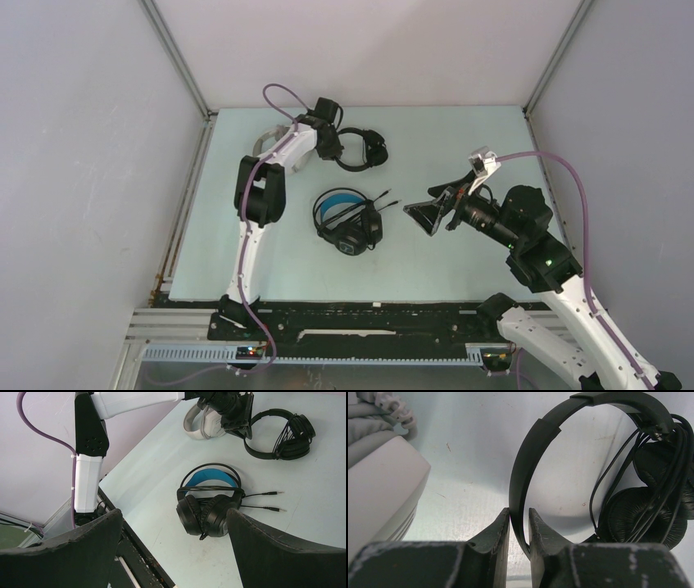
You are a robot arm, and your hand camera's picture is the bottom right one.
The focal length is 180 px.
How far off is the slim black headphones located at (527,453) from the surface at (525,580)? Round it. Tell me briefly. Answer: I get 17 cm.
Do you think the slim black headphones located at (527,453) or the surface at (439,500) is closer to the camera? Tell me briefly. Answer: Closer: the slim black headphones located at (527,453)
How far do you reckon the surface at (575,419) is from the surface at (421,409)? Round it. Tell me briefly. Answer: 12 cm or so.
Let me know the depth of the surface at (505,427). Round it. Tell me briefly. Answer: Around 14 cm.
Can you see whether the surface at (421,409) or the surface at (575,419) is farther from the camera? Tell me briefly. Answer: Probably the surface at (575,419).
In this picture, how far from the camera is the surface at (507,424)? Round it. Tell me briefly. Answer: I'd estimate 14 cm.
